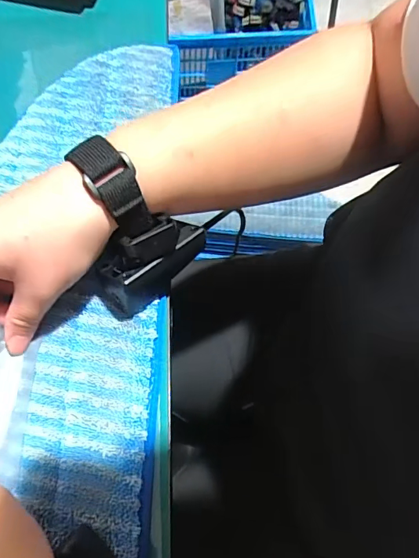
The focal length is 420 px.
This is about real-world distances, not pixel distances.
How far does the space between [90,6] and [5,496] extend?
0.45 metres

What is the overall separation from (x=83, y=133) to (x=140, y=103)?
2.08 inches

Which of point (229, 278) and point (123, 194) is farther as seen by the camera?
point (229, 278)

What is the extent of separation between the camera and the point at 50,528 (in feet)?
0.67

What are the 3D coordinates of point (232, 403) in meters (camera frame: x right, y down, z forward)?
(0.021, 0.125, 0.403)

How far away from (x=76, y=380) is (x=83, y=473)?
0.06 meters

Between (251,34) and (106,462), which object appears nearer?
(106,462)

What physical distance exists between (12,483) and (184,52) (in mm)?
1274

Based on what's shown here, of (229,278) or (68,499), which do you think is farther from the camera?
(229,278)

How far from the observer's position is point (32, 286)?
0.23m

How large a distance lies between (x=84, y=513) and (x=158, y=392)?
0.271 ft

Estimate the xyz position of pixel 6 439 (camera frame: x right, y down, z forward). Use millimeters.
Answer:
(-122, 96, 227)

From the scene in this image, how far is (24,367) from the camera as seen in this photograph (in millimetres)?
251

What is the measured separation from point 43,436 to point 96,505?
0.171ft

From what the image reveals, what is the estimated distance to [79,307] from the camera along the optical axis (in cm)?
27.4

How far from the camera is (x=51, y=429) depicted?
23.3 cm

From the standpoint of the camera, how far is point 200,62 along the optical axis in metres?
1.30

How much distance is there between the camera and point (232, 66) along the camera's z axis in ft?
4.37

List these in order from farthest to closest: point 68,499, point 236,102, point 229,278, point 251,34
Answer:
point 251,34 > point 229,278 > point 236,102 > point 68,499

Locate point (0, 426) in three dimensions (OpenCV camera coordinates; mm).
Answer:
(-127, 89, 231)

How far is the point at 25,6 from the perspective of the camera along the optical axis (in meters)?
0.45

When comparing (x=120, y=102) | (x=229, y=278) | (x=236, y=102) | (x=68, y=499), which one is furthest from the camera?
(x=229, y=278)

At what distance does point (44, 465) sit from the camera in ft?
0.73
